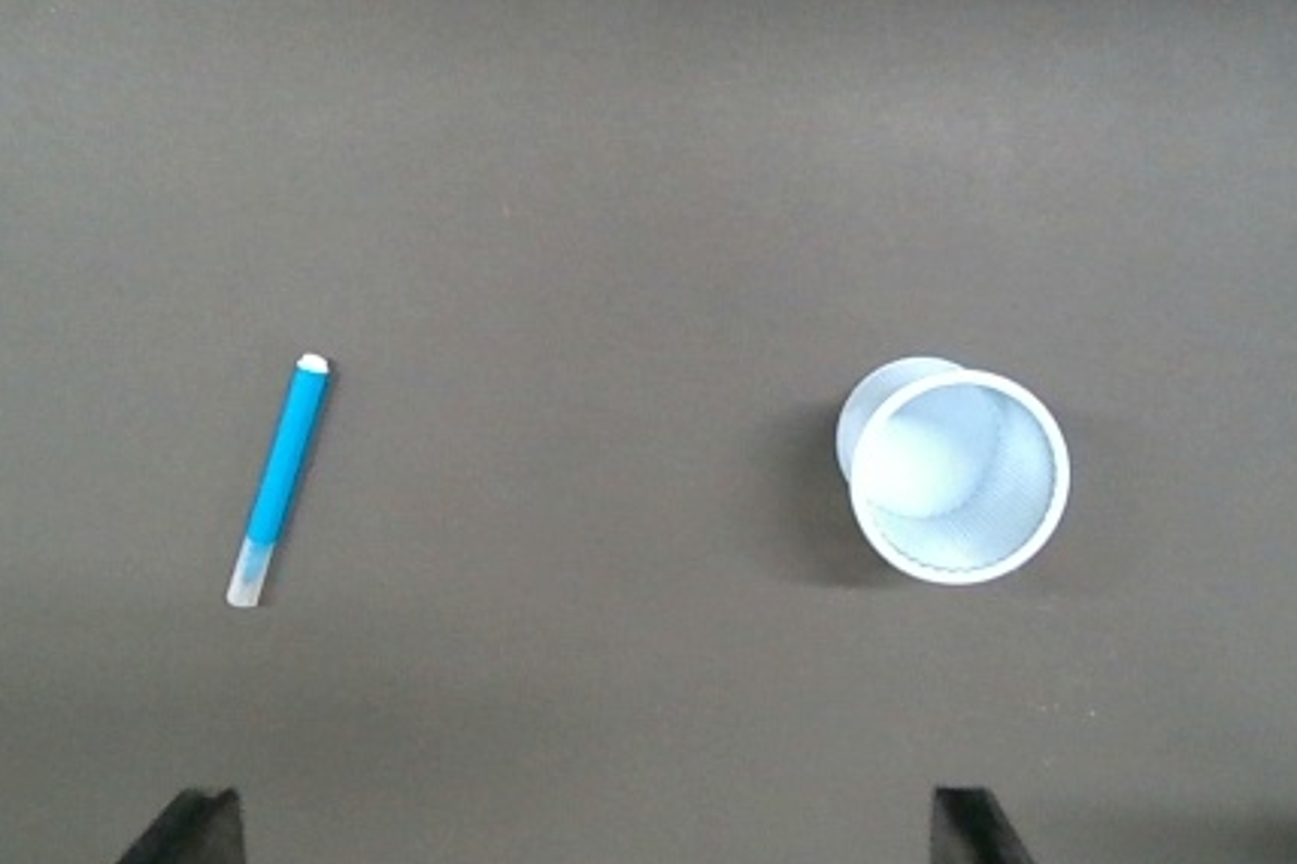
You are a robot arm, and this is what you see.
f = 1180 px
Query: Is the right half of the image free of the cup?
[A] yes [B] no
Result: B
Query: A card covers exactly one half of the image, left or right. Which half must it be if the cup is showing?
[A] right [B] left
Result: B
